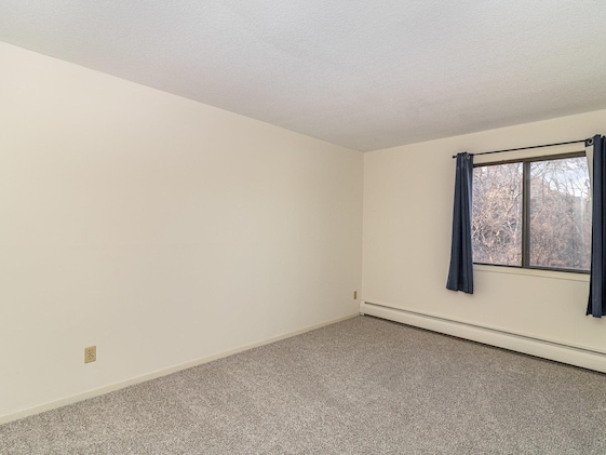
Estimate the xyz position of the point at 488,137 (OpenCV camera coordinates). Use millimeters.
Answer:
(2008, -970, 3706)

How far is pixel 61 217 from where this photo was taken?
7.39 ft

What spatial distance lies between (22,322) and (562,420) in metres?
3.52

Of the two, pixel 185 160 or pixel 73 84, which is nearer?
pixel 73 84

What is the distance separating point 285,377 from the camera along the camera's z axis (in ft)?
9.10

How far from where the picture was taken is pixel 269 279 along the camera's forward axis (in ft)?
11.9

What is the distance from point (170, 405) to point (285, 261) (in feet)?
6.08

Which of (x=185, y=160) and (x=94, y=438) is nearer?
(x=94, y=438)

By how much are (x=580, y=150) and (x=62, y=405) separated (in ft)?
15.3

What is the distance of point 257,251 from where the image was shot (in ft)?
11.4

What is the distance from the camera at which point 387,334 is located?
3922mm

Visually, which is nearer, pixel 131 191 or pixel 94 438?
pixel 94 438

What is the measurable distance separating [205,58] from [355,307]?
365cm

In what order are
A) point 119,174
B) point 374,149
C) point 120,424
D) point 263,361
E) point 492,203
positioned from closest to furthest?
point 120,424 < point 119,174 < point 263,361 < point 492,203 < point 374,149

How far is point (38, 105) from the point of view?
7.08 feet

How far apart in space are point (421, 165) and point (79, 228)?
3.67 metres

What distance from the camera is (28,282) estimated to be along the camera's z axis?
7.01 feet

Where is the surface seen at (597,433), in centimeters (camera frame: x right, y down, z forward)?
(178, 125, 209)

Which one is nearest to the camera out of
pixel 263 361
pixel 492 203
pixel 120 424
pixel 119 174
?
pixel 120 424

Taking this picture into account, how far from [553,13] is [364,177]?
125 inches

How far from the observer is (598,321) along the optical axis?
10.0 ft

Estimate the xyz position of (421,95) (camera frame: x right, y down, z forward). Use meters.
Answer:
(0.96, -1.06, 2.75)

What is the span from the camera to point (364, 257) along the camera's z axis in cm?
482
